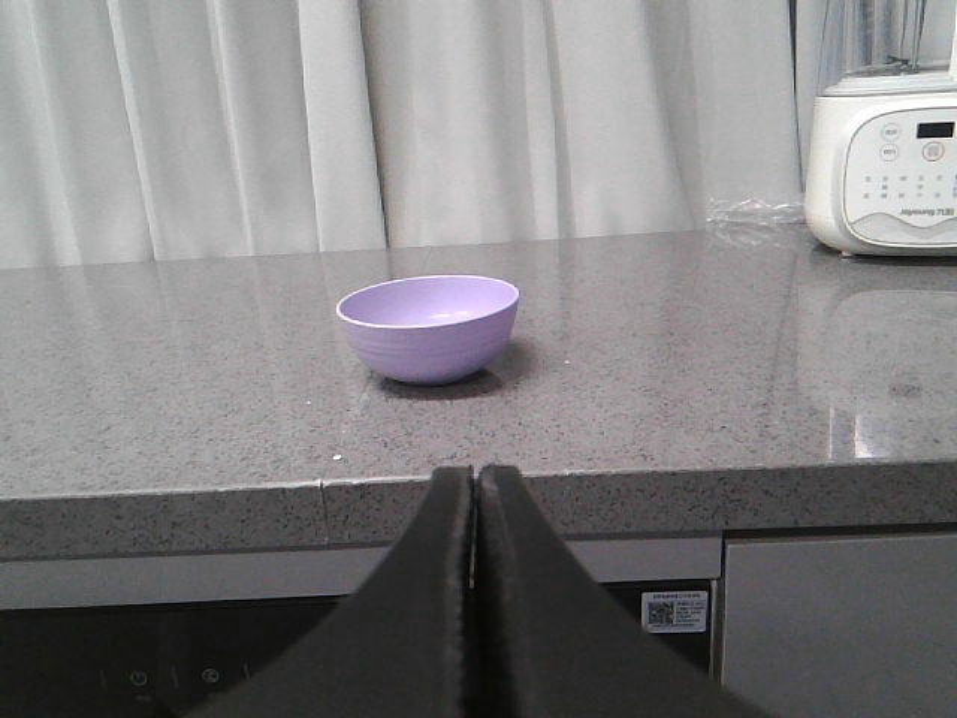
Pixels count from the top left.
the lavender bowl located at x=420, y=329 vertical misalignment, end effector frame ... down: 0.095 metres
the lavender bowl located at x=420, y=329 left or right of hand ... left
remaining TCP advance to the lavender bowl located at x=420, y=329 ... 0.342 metres
